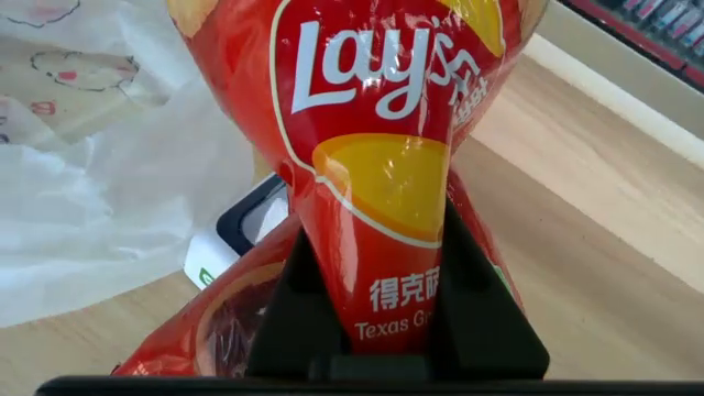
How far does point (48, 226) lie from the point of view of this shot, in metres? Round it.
0.15 metres

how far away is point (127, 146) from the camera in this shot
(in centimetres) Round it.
16 centimetres

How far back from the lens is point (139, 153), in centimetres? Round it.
17 centimetres

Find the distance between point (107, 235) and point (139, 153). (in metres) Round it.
0.04 metres

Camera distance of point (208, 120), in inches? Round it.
8 inches

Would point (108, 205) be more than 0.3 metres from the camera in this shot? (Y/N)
N

